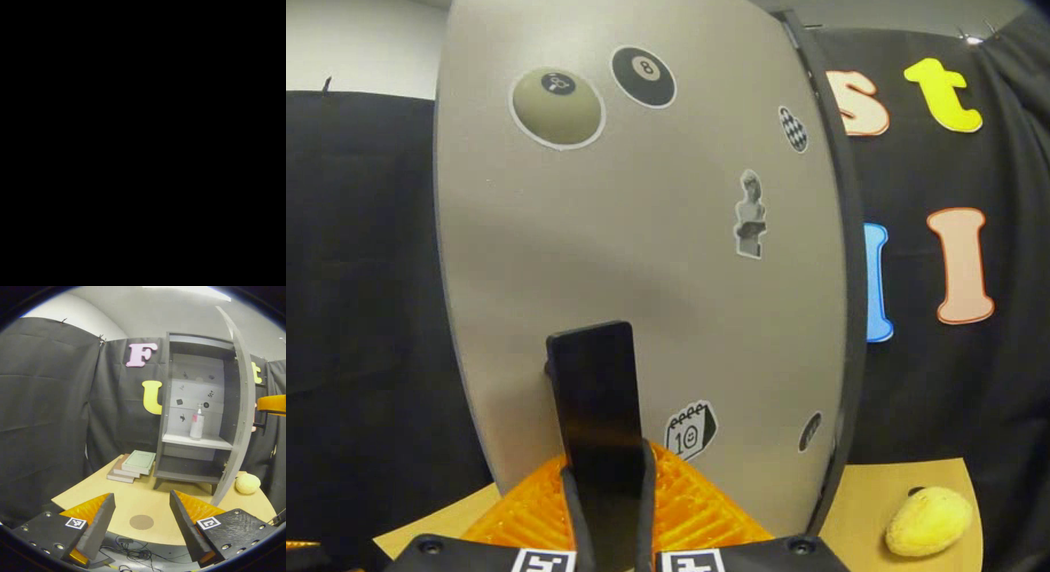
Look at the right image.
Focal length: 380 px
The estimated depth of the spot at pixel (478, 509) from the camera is sixty-five centimetres.
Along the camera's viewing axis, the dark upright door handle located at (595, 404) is eleven centimetres out.
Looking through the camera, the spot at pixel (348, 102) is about eighty-two centimetres away.
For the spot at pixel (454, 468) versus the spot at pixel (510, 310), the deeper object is the spot at pixel (454, 468).
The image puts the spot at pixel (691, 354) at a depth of seventeen centimetres.
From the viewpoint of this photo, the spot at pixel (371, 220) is ninety-four centimetres away.
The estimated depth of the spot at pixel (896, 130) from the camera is sixty-nine centimetres.
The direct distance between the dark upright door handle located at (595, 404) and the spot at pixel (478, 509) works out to ninety centimetres.
